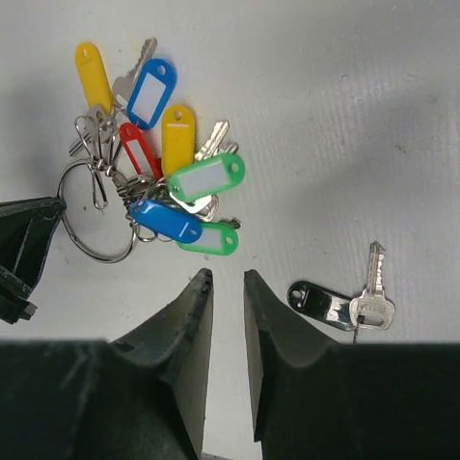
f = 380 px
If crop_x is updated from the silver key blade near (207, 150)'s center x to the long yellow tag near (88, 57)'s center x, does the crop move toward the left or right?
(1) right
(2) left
2
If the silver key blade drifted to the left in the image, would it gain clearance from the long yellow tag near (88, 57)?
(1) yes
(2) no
2
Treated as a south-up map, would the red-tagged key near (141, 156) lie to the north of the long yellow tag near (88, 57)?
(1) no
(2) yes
2
